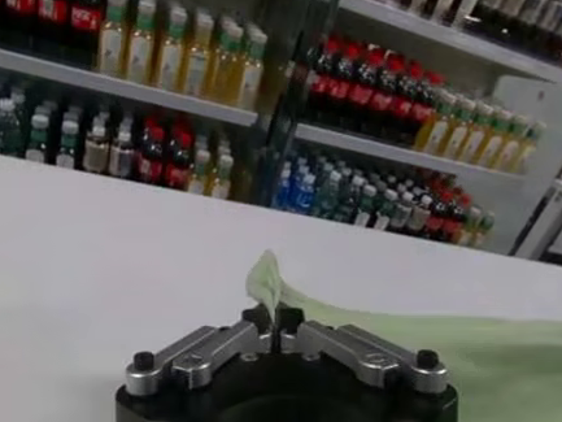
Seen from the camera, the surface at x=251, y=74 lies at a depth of 118 centimeters.
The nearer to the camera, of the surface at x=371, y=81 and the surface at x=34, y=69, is the surface at x=34, y=69.
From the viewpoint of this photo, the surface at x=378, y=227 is 151 centimeters away.
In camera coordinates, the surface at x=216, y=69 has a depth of 116 centimeters.
